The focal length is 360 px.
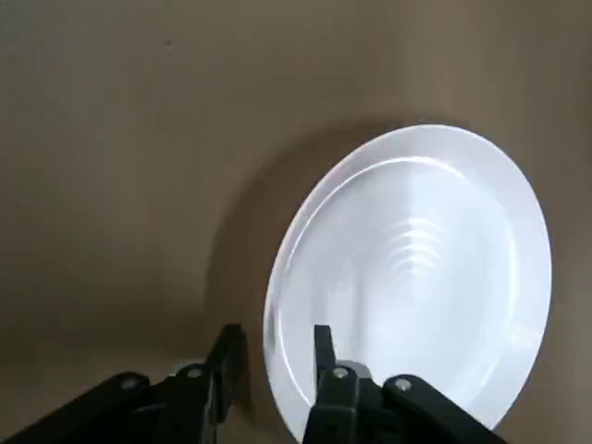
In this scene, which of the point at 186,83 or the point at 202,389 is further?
the point at 186,83

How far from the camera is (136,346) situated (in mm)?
149

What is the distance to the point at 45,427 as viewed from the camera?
0.279ft

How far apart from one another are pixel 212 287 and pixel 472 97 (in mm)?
181

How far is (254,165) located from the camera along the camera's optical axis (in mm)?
163

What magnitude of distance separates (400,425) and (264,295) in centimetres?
8.8

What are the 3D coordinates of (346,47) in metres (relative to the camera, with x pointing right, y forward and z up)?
(0.024, 0.175, 0.088)

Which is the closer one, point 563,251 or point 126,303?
point 126,303

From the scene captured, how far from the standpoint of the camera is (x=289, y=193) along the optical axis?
0.558ft

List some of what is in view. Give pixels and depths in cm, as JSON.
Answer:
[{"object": "plate", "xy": [416, 278], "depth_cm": 19.0}]

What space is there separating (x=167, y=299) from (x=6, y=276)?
57mm

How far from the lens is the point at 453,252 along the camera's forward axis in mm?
197

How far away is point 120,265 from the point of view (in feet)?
0.47

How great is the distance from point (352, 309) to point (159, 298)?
9.0 cm

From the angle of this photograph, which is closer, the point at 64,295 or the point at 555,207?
the point at 64,295

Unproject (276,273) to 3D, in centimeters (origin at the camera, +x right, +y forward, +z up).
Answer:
(-1.0, 16.4, -2.1)

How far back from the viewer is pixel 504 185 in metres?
0.20

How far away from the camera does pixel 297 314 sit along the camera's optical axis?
16.6cm
